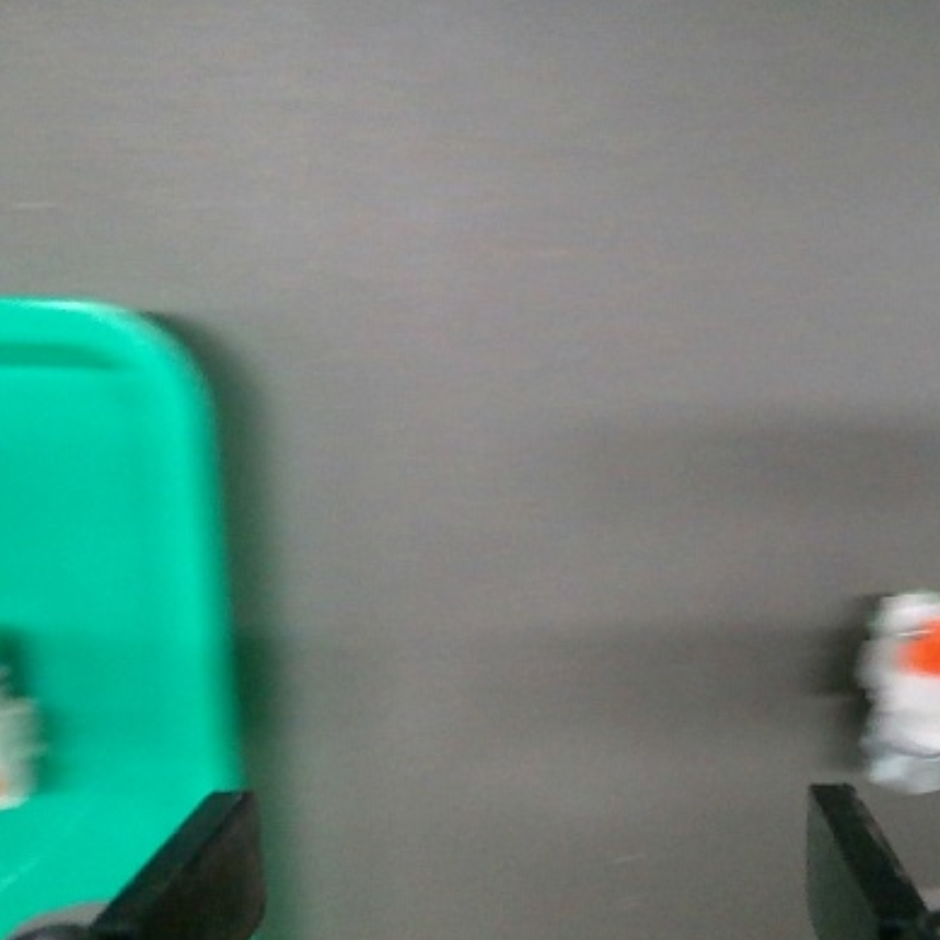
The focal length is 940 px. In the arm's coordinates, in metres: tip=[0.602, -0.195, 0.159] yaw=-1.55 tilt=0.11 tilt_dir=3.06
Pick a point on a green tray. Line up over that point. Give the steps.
Green tray: pixel (18, 448)
Where the gripper would land: (573, 579)
Gap right in the picture: about -0.188 m
Gap up in the picture: about 0.050 m
Picture right, in the arm's axes = (cos(yaw), sin(yaw)) = (cos(-1.55), sin(-1.55)) = (0.021, -1.000)
Picture up, in the arm's axes = (-sin(yaw), cos(yaw)) = (1.000, 0.021)
Move = gap right * picture right + gap up * picture up = -0.188 * (0.021, -1.000) + 0.050 * (1.000, 0.021) = (0.046, 0.189) m
Target = tip + move = (0.602, -0.195) + (0.046, 0.189) = (0.648, -0.006) m
Length of the move = sqrt(0.046^2 + 0.189^2) = 0.195 m
Lined up to begin with (within 0.02 m)? 0.195 >= 0.02, so no
